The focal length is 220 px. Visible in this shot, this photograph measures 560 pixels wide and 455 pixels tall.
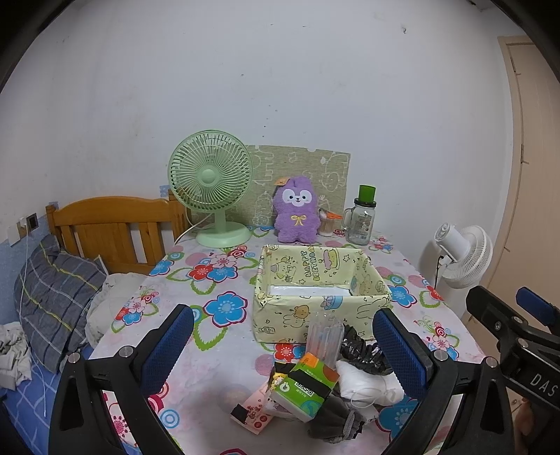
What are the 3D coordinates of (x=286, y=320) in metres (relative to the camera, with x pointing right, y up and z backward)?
(0.006, -0.102, -0.277)

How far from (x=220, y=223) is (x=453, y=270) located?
0.897 meters

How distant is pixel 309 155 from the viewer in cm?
67.7

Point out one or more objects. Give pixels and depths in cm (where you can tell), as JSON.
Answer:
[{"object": "white cloth", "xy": [368, 383], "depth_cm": 20.1}, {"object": "clear plastic packet", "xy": [324, 338]}, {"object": "patterned board", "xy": [305, 168], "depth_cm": 69.7}, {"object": "green desk fan", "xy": [212, 186], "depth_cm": 48.4}, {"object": "yellow cartoon-print box", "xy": [317, 292]}, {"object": "green lid", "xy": [367, 194], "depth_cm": 60.1}]

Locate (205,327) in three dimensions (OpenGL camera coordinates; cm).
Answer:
(-12.9, -14.0, -32.8)

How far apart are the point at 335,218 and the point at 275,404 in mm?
568

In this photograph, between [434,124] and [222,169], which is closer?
[222,169]

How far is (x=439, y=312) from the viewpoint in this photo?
14.19 inches

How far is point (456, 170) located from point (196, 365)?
44.06 inches

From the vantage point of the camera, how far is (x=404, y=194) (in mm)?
737

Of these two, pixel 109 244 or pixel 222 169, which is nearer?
pixel 222 169

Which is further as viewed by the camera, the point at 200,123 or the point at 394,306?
the point at 200,123

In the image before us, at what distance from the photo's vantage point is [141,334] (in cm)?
28.8

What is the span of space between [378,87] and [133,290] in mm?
1034

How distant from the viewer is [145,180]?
668 millimetres

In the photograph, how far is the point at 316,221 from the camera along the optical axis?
0.654 m

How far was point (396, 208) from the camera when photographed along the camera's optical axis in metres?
0.761

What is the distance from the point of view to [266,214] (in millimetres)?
760
